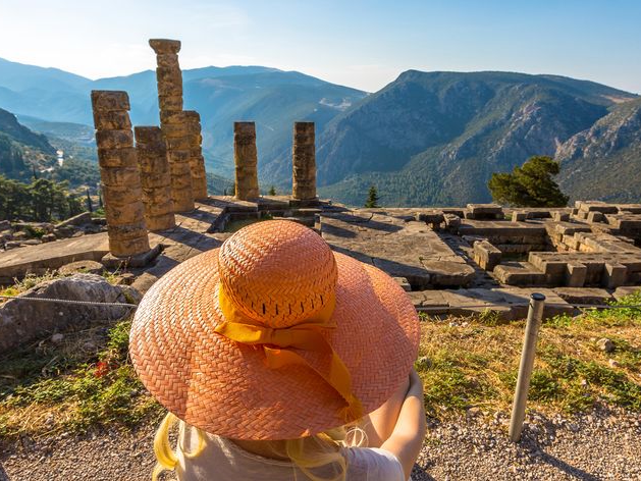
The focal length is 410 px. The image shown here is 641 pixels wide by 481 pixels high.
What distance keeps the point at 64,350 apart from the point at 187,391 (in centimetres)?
340

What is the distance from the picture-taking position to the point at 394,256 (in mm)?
9707

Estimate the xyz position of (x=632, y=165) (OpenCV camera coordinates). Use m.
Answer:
(52.45, -12.59, 68.08)

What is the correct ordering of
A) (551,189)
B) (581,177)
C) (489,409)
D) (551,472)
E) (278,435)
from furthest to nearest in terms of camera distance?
(581,177) → (551,189) → (489,409) → (551,472) → (278,435)

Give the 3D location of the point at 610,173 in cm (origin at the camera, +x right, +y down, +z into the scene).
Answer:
(5057, -1162, 7057)

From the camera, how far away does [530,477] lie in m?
2.84

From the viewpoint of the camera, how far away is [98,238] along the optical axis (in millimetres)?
11912

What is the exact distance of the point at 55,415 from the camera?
330cm

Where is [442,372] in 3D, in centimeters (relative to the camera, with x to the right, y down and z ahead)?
(114, 123, 383)

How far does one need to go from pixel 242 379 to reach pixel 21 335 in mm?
4011

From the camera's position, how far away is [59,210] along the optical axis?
131 ft

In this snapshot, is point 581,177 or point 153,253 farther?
point 581,177

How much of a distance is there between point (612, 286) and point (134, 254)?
1083cm

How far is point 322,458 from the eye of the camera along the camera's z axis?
129 cm

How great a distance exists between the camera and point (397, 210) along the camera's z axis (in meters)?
15.6

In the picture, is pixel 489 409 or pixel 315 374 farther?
pixel 489 409

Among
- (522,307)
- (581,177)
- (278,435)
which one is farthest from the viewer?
(581,177)

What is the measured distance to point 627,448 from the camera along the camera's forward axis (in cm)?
302

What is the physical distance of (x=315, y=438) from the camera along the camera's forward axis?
1.36 meters

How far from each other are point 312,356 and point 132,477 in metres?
2.37

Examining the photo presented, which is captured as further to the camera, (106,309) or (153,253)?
(153,253)

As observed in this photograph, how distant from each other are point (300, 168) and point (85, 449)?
1392cm

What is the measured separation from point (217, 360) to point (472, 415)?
8.88 ft
